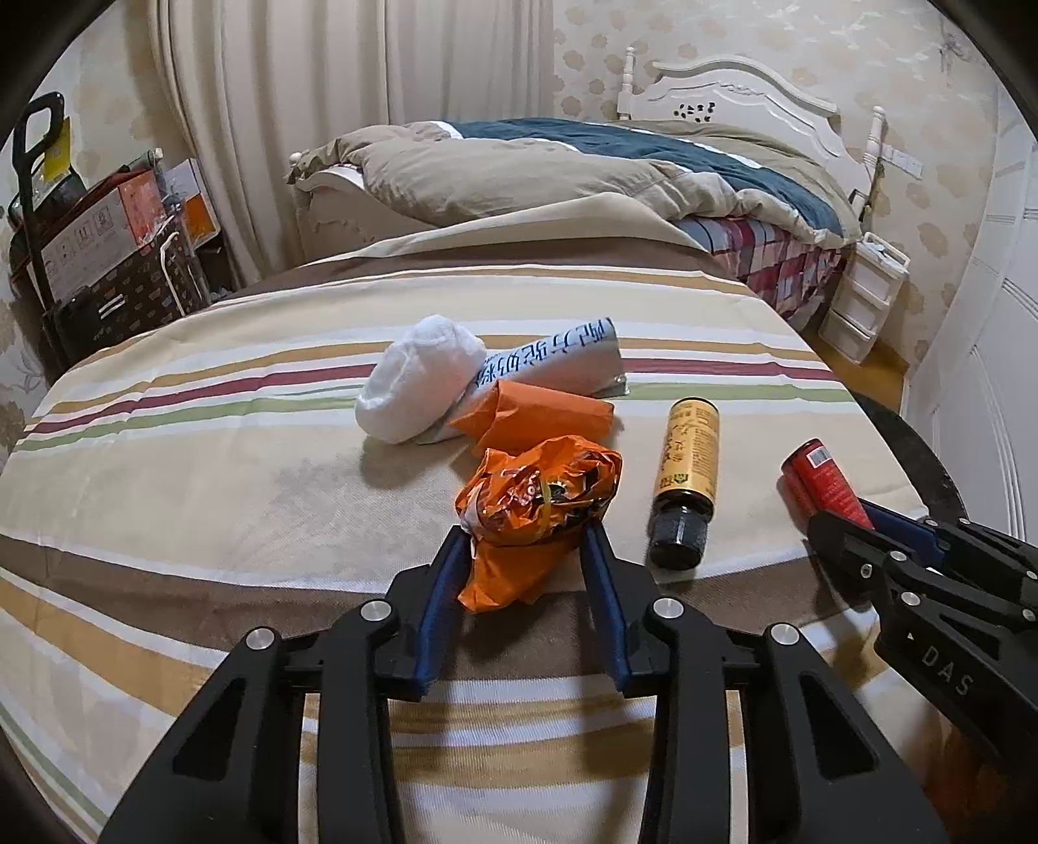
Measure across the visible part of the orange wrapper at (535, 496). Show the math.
Physical span ~ 5.7 cm
Edge pixels: (466, 607), (574, 436)
Apparent span = sqrt((574 - 466)**2 + (607 - 436)**2) = 202 px
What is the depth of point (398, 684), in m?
0.06
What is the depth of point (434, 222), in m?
0.44
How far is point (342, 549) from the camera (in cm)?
13.0
